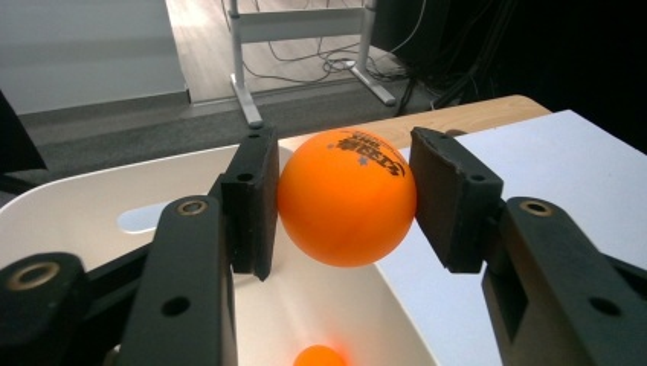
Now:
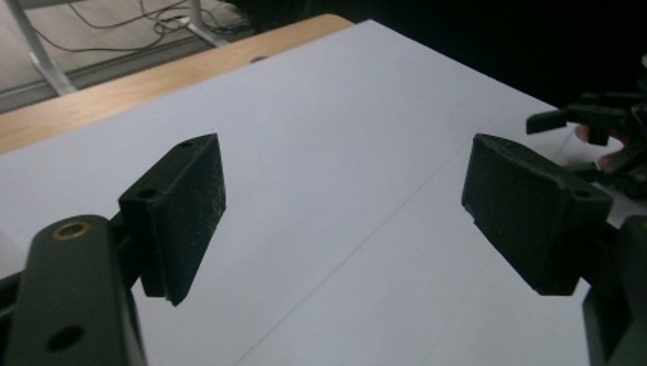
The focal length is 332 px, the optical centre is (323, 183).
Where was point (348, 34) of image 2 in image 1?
[545, 122]
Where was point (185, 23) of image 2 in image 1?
[349, 66]
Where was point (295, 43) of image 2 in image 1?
[486, 121]
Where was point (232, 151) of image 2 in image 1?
hidden
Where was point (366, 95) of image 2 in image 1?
[567, 193]
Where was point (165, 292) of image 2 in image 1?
on the gripper
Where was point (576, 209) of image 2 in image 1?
on the gripper
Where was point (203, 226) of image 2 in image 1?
on the gripper
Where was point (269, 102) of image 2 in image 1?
hidden
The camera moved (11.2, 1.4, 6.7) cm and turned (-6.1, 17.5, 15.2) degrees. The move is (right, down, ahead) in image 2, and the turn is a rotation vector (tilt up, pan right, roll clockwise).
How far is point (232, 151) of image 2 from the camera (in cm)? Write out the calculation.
Match in image 1: hidden, so can't triangulate
Estimated depth ≈ 35.4 cm
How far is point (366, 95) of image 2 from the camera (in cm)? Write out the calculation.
Match in image 1: (567, 193)
Lens distortion: small
Without the rotation = (567, 193) rotated by (6.1, -17.5, -15.2) degrees = (430, 116)
Shift in x = 430 − 366 = 64 px
Pixels from centre = 430 − 323 = 107 px
Depth = (focal length × move right − pixels from centre × move ahead) ÷ shift = (332 × 11.2 − 107 × 6.7) ÷ 64 = (3718.4 − 716.9) ÷ 64 = 3001.5 ÷ 64 = 46.9 cm
